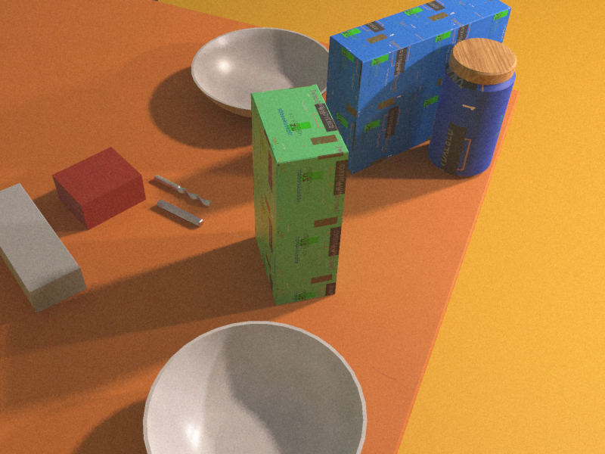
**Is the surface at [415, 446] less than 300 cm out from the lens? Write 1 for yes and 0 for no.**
1

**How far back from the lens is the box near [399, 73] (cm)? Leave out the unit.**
75.4

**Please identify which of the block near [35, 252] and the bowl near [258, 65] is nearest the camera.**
block

